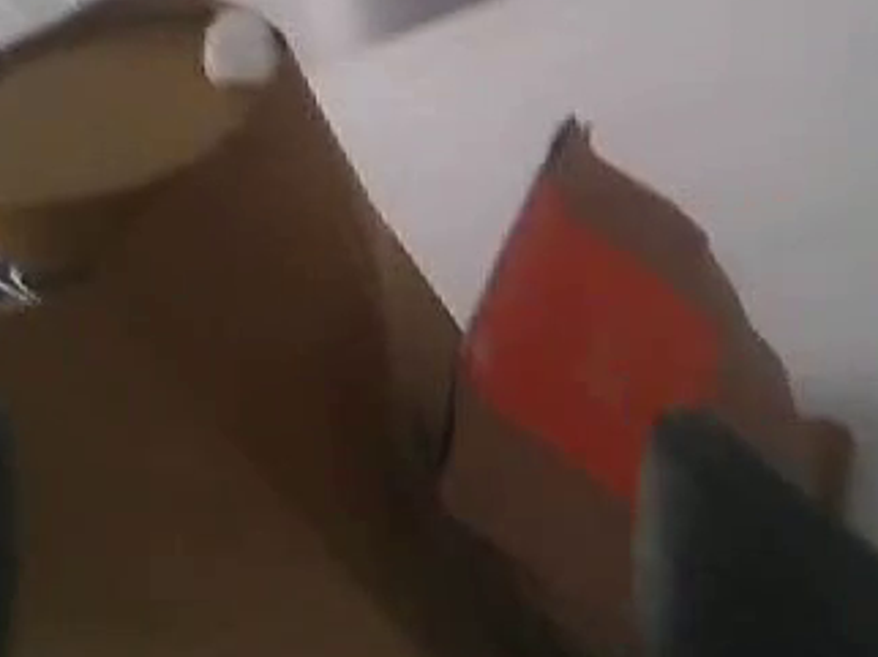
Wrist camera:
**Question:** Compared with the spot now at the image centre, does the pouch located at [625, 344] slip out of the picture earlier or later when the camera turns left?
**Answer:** earlier

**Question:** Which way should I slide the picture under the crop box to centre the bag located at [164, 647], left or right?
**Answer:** right

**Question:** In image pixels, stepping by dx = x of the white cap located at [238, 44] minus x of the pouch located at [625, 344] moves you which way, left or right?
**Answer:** left

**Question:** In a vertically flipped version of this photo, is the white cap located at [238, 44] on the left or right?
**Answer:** left

